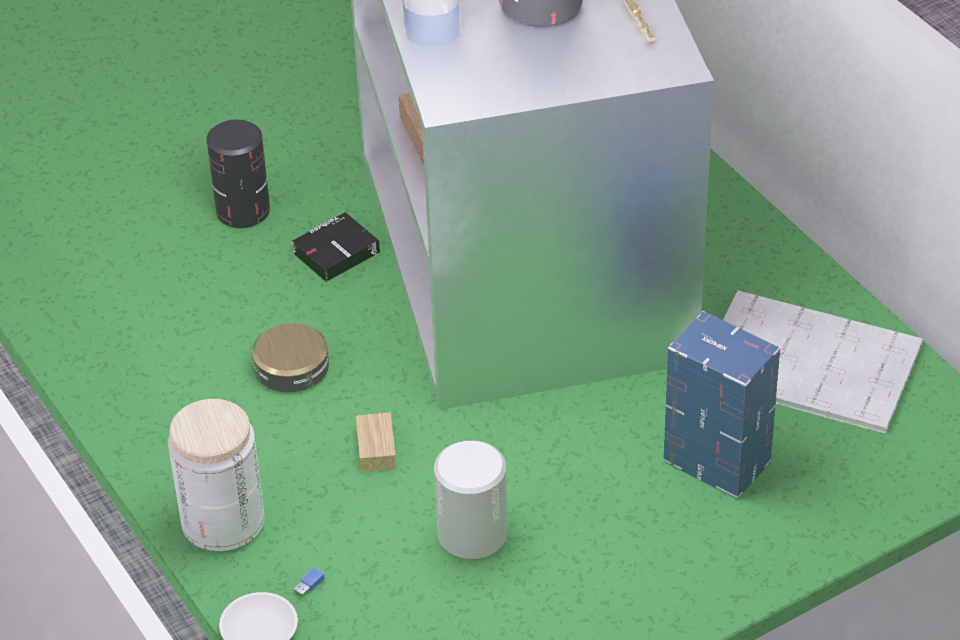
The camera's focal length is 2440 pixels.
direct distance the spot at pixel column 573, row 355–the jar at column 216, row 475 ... 1.5 feet
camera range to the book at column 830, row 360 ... 9.0 feet
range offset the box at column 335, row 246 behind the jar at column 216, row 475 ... 1.3 feet
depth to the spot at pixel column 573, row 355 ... 8.9 feet
